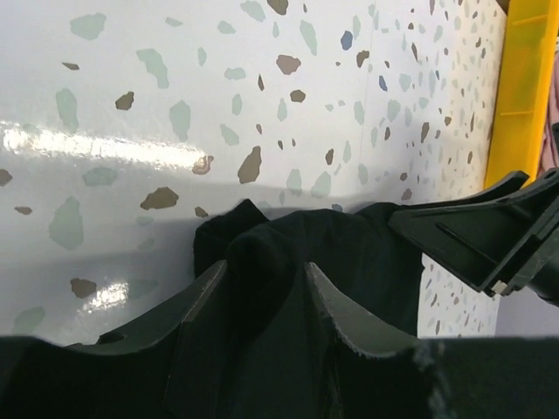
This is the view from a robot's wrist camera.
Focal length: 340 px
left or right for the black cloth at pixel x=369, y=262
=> Right.
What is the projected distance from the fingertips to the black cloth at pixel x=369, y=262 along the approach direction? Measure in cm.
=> Approx. 6.3 centimeters.
